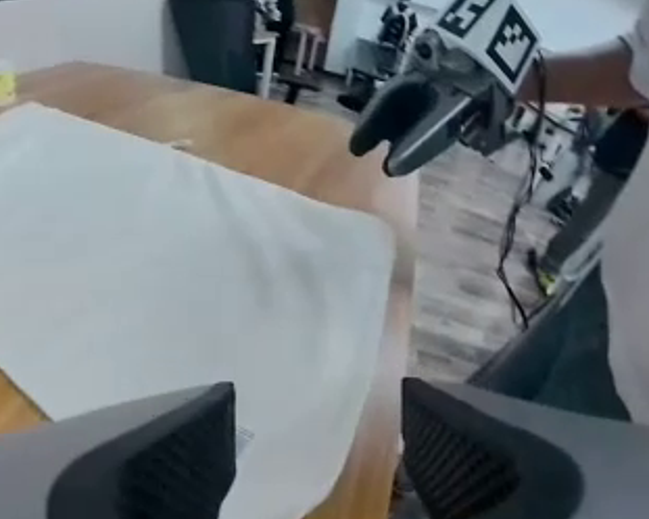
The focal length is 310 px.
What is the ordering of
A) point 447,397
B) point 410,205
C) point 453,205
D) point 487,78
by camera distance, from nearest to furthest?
point 447,397, point 487,78, point 410,205, point 453,205

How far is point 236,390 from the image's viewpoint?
0.615ft

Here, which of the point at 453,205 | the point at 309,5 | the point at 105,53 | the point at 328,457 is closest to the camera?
the point at 328,457

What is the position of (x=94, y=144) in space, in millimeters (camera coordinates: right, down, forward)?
(-318, -154, 357)

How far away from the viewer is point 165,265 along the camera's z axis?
9.61 inches

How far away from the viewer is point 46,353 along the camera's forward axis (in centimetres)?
16.4

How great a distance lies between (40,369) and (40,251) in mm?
119

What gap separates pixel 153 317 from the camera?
0.207 meters

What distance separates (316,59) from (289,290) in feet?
17.045

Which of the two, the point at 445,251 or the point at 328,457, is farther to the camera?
the point at 445,251

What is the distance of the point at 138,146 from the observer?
14.70 inches

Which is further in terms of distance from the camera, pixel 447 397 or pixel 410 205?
pixel 410 205

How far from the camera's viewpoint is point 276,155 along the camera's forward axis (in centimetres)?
43.6

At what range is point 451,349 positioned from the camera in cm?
119.0

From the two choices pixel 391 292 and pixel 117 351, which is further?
pixel 391 292

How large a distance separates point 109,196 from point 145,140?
0.487ft

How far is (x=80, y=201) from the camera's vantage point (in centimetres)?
27.2

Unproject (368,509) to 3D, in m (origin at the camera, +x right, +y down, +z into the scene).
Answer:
(0.025, 0.142, 0.154)

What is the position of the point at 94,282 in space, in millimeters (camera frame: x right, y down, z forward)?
(-179, 21, 213)

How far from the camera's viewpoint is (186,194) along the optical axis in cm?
32.0

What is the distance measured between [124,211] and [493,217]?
229.7 cm

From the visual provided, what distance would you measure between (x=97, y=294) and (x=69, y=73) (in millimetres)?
768

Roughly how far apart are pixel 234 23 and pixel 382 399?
5.302ft
